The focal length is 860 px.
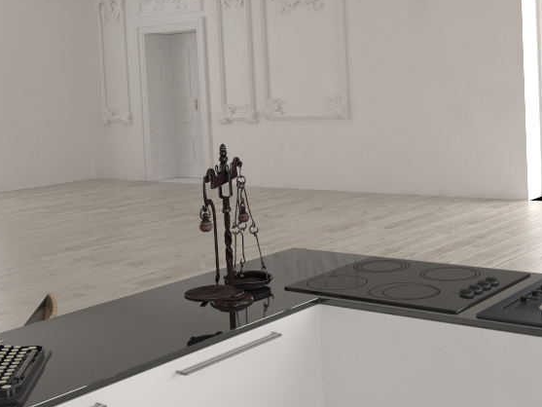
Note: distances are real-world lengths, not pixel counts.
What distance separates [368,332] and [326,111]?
9.45m

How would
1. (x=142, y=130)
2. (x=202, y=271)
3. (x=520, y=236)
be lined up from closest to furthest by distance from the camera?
(x=202, y=271) < (x=520, y=236) < (x=142, y=130)

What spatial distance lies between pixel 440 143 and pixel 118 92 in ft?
20.5

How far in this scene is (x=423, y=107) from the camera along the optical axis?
10.8m

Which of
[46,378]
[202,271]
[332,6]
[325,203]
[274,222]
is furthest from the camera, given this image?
[332,6]

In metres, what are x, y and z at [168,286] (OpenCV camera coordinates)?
(-0.34, 0.27, 2.94)

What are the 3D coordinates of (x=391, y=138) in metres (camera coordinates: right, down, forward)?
(1.59, -0.85, 11.22)

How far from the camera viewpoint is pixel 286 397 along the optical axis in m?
2.58

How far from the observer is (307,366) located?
2.65 meters

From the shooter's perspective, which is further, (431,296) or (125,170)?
(125,170)

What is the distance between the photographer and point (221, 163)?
2620mm

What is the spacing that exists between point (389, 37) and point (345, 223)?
305 centimetres

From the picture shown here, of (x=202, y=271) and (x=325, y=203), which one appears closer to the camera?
(x=202, y=271)

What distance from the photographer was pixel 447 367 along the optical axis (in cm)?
240

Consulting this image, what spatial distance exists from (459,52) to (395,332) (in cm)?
841

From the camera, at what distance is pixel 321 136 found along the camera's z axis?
39.3 ft

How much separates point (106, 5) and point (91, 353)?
42.6 feet

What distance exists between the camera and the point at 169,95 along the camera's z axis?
1457cm

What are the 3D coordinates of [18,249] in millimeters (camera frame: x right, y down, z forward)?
(-2491, 441, 8849)

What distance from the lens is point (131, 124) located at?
1455cm

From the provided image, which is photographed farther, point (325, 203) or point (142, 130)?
point (142, 130)

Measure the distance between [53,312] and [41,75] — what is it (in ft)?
38.8

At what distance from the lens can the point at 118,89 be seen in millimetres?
14659
